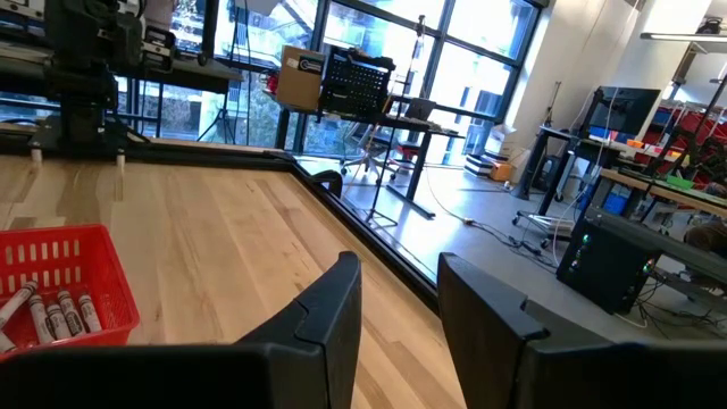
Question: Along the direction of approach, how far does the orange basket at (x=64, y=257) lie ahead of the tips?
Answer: around 0.189 metres

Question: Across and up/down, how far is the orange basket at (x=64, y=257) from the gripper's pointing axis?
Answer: left 0.283 metres; down 0.100 metres

